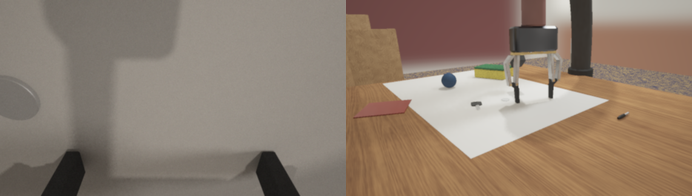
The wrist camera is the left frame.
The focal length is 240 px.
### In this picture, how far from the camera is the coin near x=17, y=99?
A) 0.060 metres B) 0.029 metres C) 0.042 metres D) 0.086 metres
D

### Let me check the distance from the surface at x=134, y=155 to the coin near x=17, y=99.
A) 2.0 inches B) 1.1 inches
A

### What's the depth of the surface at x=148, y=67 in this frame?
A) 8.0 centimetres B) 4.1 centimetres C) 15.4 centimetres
A

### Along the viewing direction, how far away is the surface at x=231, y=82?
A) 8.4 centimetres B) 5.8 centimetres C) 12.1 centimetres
A

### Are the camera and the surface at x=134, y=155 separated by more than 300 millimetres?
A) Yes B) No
B

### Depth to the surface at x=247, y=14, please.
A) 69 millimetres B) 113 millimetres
A

